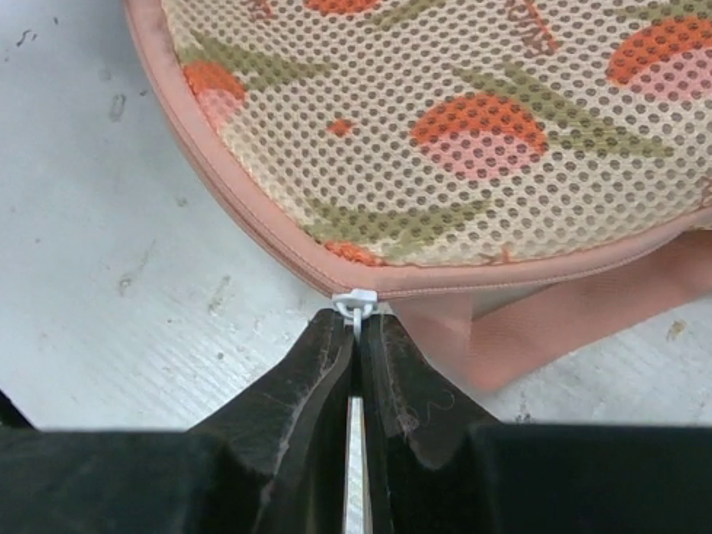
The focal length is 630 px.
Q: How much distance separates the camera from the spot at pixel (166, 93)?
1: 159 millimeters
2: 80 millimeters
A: 1
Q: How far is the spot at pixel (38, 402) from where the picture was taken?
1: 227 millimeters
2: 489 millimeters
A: 1
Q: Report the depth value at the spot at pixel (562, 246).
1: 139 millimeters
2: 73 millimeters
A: 1
